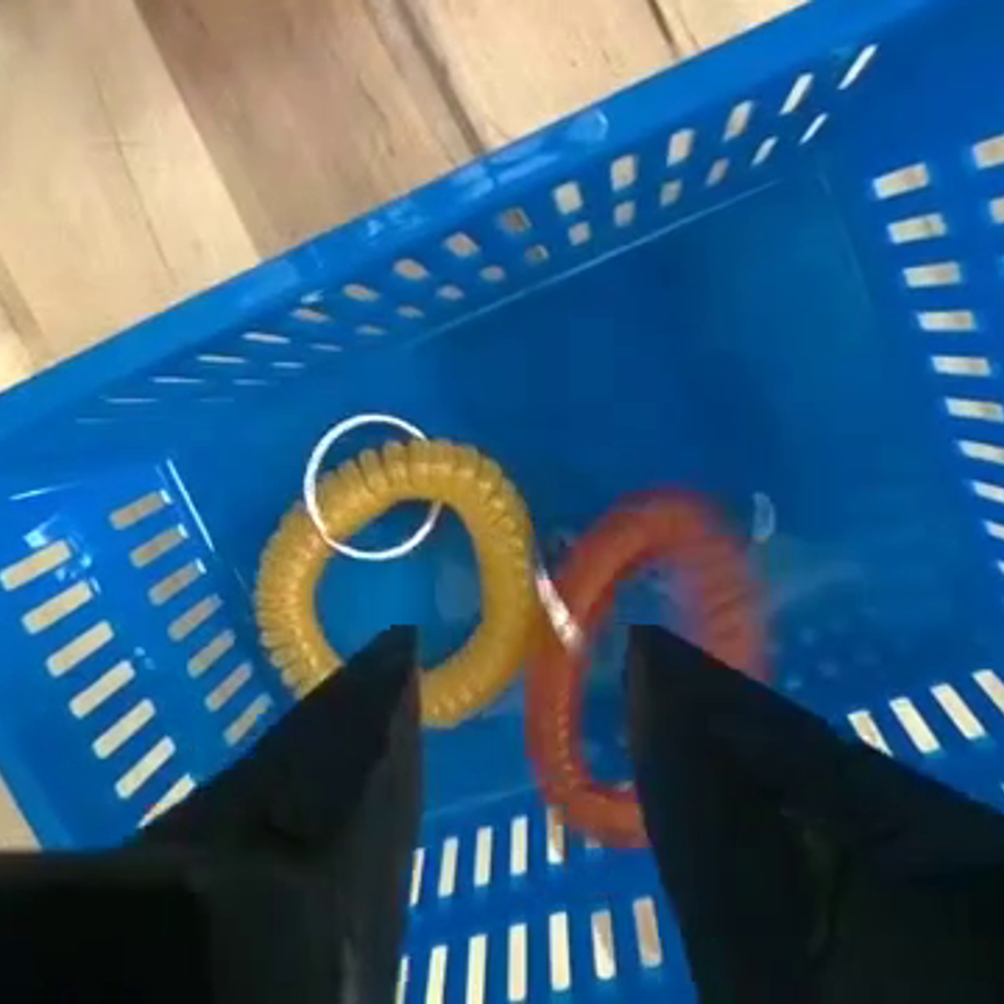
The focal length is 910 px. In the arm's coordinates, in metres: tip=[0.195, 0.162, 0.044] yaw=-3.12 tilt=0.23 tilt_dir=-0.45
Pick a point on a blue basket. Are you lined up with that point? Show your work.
Blue basket: pixel (821, 288)
Where the gripper would land: (570, 547)
Offset right in the picture: about 0.037 m
Offset up in the picture: about 0.043 m
Picture right, in the arm's axes = (cos(yaw), sin(yaw)) = (cos(-3.12), sin(-3.12)) = (-1.000, -0.022)
Picture up, in the arm's axes = (-sin(yaw), cos(yaw)) = (0.022, -1.000)
Move = offset right * picture right + offset up * picture up = 0.037 * (-1.000, -0.022) + 0.043 * (0.022, -1.000) = (-0.036, -0.044) m
Target = tip + move = (0.195, 0.162) + (-0.036, -0.044) = (0.159, 0.118) m
Distance to move = sqrt((-0.036)^2 + (-0.044)^2) = 0.057 m
Lined up (within 0.02 m)? 0.057 >= 0.02, so no
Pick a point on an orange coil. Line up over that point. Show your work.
Orange coil: pixel (662, 531)
Where the gripper would land: (570, 547)
Offset right in the picture: about 0.014 m
Offset up in the picture: about 0.004 m
Picture right, in the arm's axes = (cos(yaw), sin(yaw)) = (cos(-3.12), sin(-3.12)) = (-1.000, -0.022)
Picture up, in the arm's axes = (-sin(yaw), cos(yaw)) = (0.022, -1.000)
Move = offset right * picture right + offset up * picture up = 0.014 * (-1.000, -0.022) + 0.004 * (0.022, -1.000) = (-0.014, -0.004) m
Target = tip + move = (0.195, 0.162) + (-0.014, -0.004) = (0.181, 0.158) m
Distance to move = sqrt((-0.014)^2 + (-0.004)^2) = 0.015 m
Lined up to begin with (within 0.02 m)? 0.015 < 0.02, so yes
